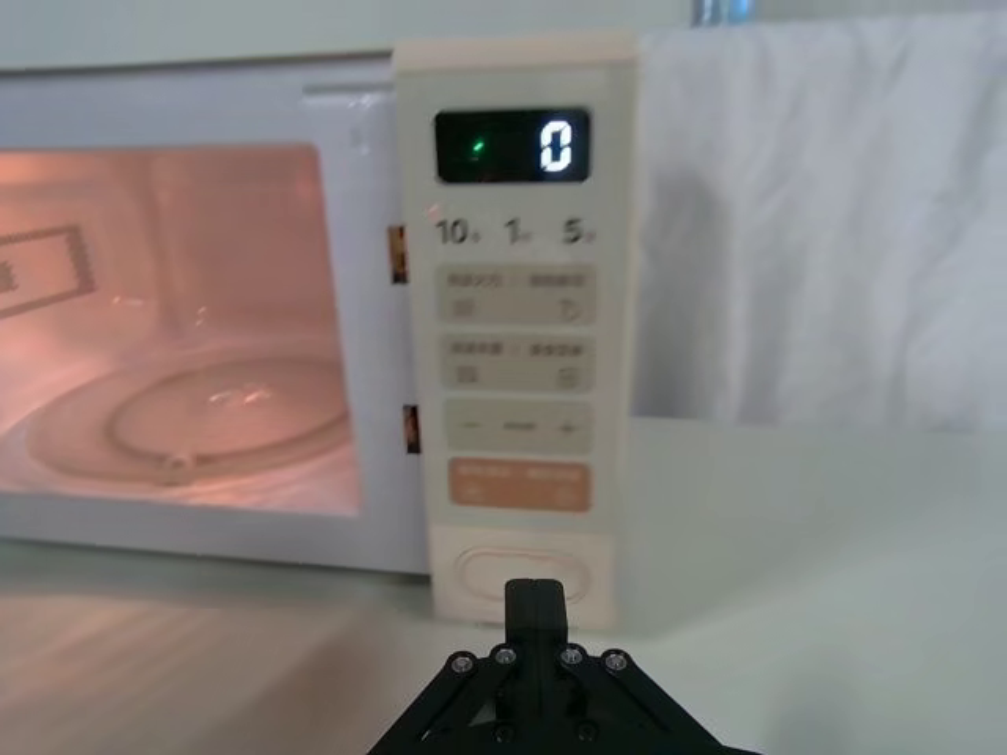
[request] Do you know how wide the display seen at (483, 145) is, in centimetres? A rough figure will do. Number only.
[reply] 2
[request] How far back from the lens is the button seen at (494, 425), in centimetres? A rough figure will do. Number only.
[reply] 24
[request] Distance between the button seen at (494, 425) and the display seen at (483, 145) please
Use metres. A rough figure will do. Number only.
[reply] 0.10
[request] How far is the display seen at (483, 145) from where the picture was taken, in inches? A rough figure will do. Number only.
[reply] 8
